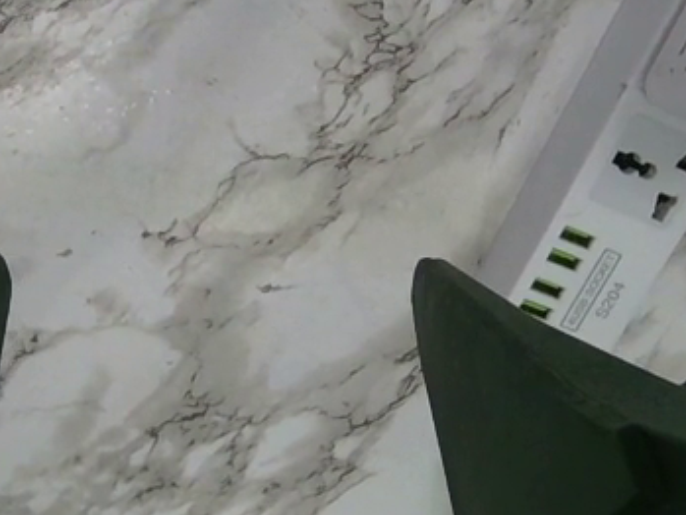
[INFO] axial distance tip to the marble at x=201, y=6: 5.7 inches
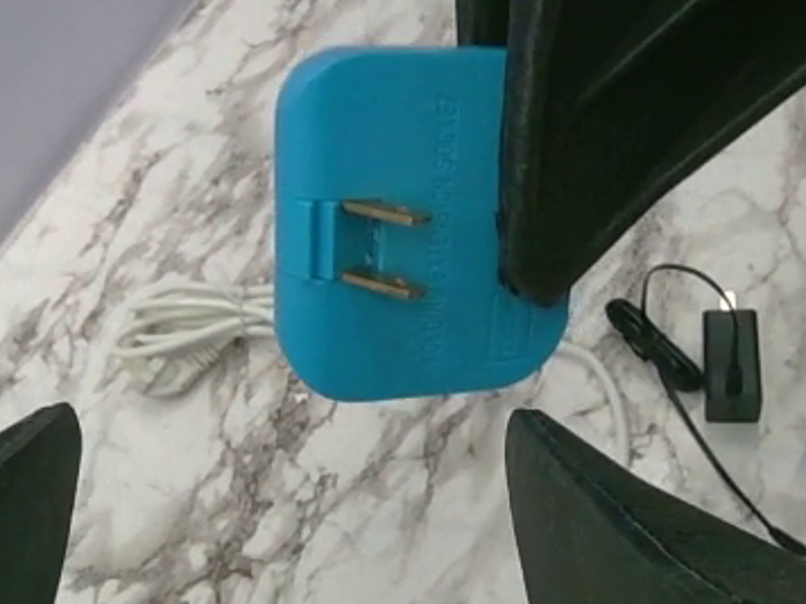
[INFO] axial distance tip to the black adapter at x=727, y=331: 7.7 inches
